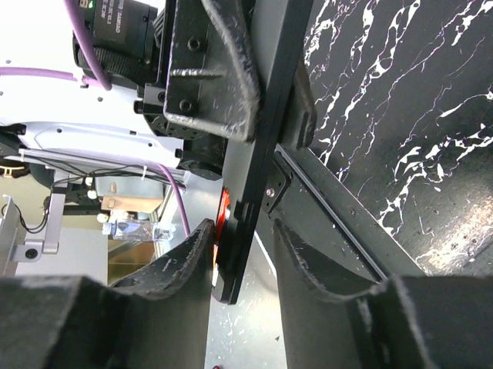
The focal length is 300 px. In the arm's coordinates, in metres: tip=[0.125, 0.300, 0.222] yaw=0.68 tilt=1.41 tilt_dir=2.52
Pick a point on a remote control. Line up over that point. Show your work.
Remote control: pixel (262, 154)
Spot straight below the gripper: (457, 258)
Gap right in the picture ≈ 0.047 m, ignoring height (the point only appears left of the landing spot because of the viewpoint)
Gap up in the picture ≈ 0.012 m
Picture right, in the arm's axes = (cos(yaw), sin(yaw)) = (cos(0.68), sin(0.68)) = (0.778, 0.629)
Picture up, in the arm's axes = (-sin(yaw), cos(yaw)) = (-0.629, 0.778)
Move = gap right × picture right + gap up × picture up = 0.047 × (0.778, 0.629) + 0.012 × (-0.629, 0.778) = (0.029, 0.039) m
Goal = tip + move = (0.125, 0.300) + (0.029, 0.039) = (0.154, 0.339) m
Length of the move = √(0.029² + 0.039²) = 0.049 m
Lined up already (within 0.02 m)? 0.049 ≥ 0.02, so no
